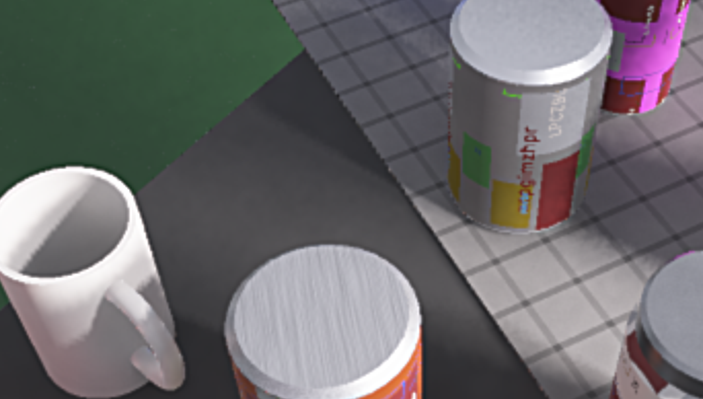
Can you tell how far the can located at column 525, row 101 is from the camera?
about 505 mm

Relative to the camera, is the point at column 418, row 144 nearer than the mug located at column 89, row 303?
no

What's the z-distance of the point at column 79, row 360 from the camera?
about 506 mm

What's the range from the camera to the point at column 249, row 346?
about 412 mm

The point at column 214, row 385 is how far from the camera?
about 531 mm

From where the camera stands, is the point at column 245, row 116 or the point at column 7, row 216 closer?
the point at column 7, row 216

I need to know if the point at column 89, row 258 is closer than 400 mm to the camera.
no

